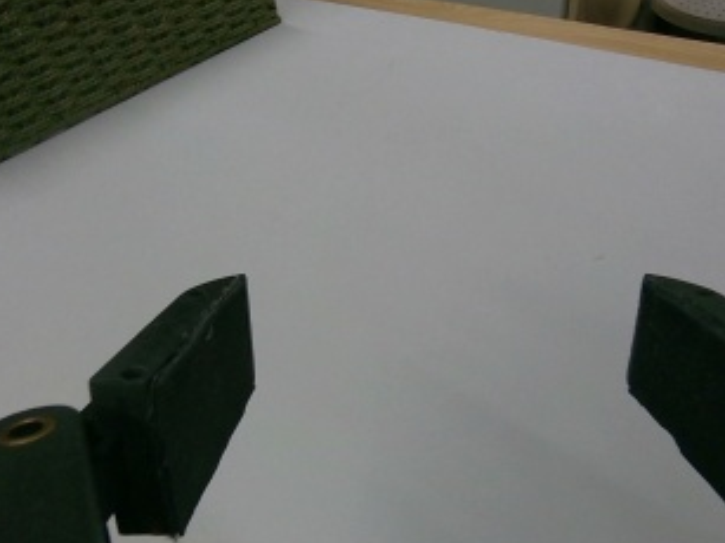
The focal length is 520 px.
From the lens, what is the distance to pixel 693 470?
17.1 centimetres

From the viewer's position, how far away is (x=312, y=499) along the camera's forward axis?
0.19m

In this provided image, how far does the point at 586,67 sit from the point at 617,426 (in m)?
0.30

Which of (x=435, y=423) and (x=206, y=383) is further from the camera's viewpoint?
(x=435, y=423)

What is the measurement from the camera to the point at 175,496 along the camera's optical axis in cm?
7.1

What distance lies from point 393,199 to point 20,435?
253 millimetres

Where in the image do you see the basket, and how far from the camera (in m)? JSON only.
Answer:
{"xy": [74, 69], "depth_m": 0.416}

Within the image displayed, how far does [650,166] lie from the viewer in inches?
11.37

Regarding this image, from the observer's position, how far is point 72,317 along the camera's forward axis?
27.5cm

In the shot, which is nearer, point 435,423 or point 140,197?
point 435,423

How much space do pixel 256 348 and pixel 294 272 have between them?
0.05 m

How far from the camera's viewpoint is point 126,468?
0.07 meters

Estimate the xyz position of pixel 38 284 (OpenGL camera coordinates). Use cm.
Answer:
(-18.1, -0.7, -29.9)

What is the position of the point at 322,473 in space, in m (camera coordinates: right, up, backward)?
(-0.015, -0.076, -0.195)

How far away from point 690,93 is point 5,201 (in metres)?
0.48

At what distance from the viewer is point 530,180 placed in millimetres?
297

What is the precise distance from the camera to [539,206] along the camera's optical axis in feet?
0.92

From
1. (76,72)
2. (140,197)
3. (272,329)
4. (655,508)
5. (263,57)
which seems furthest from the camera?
(263,57)
